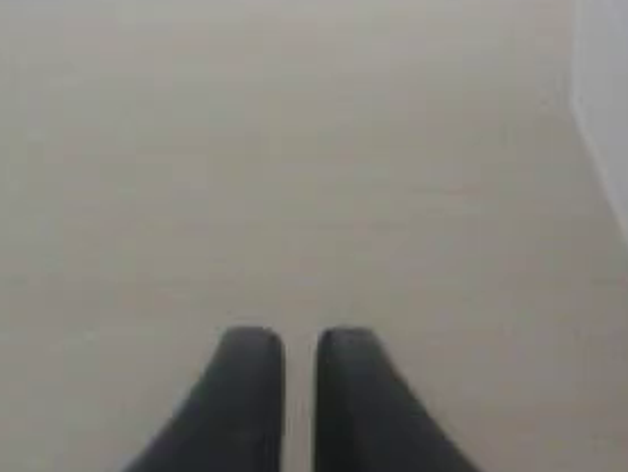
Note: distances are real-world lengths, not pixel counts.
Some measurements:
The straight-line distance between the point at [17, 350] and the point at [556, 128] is 22.1 cm.
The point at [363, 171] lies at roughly 42.3 cm from the camera.
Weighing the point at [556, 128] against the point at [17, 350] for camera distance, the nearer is the point at [17, 350].
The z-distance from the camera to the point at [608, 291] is 35.6 cm.
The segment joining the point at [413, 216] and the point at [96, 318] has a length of 11.6 cm.
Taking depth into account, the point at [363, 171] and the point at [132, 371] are 12.7 cm apart.
